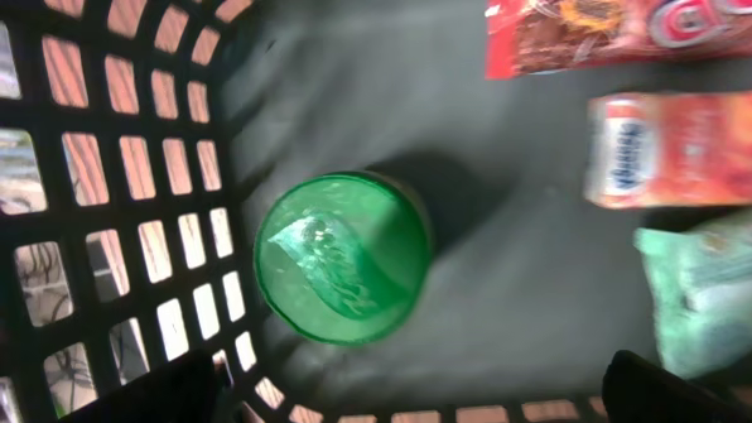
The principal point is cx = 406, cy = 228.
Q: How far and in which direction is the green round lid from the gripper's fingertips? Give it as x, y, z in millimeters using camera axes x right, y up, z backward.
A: (-22, 26, -55)
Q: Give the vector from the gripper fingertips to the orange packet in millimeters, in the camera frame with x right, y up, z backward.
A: (130, 72, -94)
